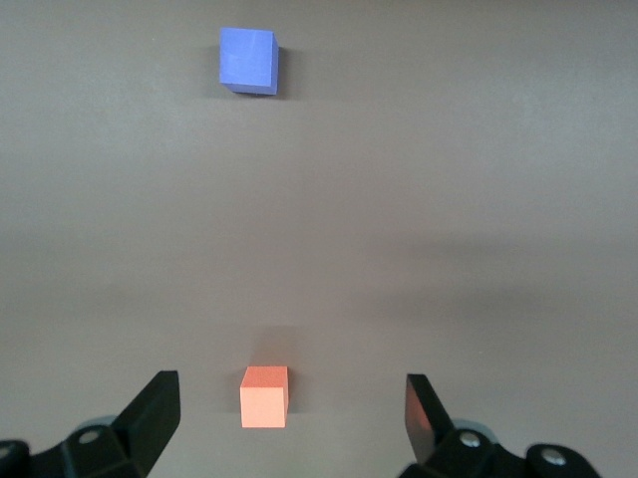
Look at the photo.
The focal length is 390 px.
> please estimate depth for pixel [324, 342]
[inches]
That's 22.8 inches.
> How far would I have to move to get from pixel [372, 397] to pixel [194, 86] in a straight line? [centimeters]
Roughly 51.9 centimeters.
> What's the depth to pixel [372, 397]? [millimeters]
It's 600 millimeters away.
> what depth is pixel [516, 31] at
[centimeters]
It's about 49.0 centimeters away.
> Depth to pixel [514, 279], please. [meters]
Close to 0.560 meters.
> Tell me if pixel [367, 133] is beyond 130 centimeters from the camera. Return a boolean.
false
